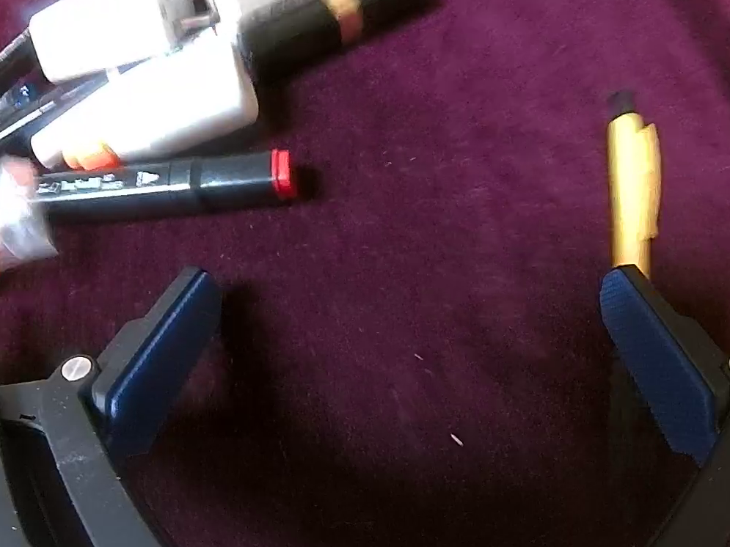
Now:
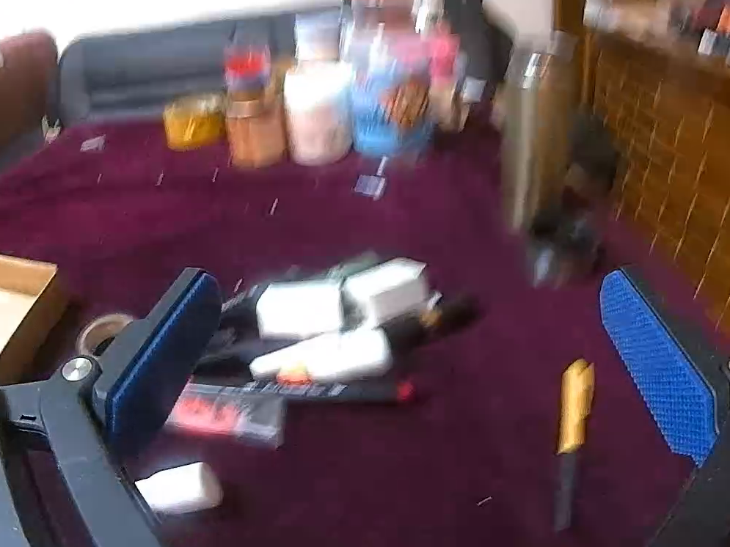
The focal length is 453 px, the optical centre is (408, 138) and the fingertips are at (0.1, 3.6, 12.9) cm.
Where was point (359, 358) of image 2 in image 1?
[198, 107]
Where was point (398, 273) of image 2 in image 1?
out of view
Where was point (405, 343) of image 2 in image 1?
[290, 59]
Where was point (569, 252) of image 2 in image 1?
out of view
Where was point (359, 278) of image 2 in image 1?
out of view
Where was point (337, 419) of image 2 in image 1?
[172, 234]
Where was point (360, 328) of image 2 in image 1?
[205, 40]
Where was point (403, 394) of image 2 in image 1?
[283, 175]
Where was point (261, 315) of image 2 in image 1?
[36, 41]
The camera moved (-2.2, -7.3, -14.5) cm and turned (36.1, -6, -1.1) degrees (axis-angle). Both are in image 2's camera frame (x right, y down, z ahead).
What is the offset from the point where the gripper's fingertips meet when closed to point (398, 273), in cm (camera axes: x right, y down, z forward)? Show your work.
Match in image 1: out of view, so can't triangulate
Depth ≈ 32.3 cm
Right of the camera ≈ -0.7 cm
Down from the camera ≈ 9.9 cm
From the fingertips = (right, down, depth) − fingertips = (-0.7, 9.9, 32.3) − (0.1, 3.6, 12.9) = (-0.8, 6.3, 19.4) cm
Between the fingers? no
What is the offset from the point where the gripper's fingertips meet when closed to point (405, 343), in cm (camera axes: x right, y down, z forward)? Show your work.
Match in image 1: (290, 59)
Lens distortion: large, but it mostly cancels out here
Corrected for the turn = (290, 59) rotated by (-36.1, 6, 1.1) degrees = (331, 358)
Disparity in x = 331 − 405 = -74 px
Pixels from centre = 331 − 408 = -77 px
Depth = (focal length × move right − pixels from centre × move ahead) ÷ disparity = (453 × (-2.2) − (-77) × (-14.5)) ÷ (-74) = (-996.6 − 1116.5) ÷ (-74) = -2113.1 ÷ (-74) = 28.6 cm
Right of the camera ≈ -0.2 cm
Down from the camera ≈ 13.9 cm
From the fingertips = (right, down, depth) − fingertips = (-0.2, 13.9, 28.6) − (0.1, 3.6, 12.9) = (-0.3, 10.3, 15.7) cm
Between the fingers? no
